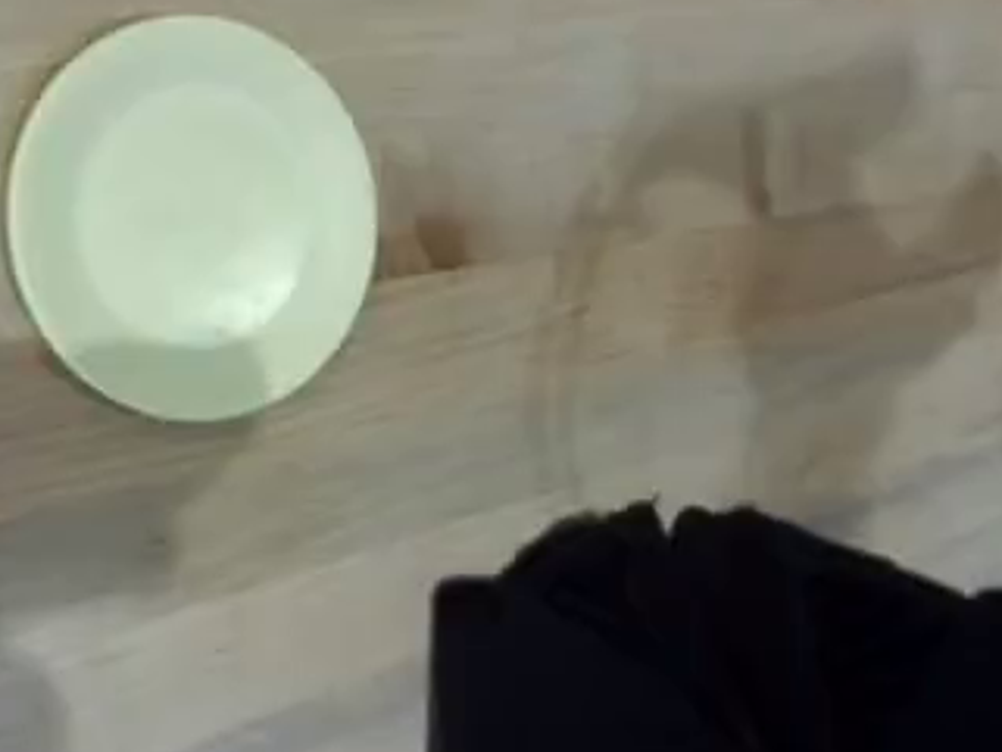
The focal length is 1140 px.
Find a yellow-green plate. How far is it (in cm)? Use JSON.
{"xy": [195, 216], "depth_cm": 32.9}
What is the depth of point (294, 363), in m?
0.354
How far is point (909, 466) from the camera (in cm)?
58.6
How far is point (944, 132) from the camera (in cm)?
54.9
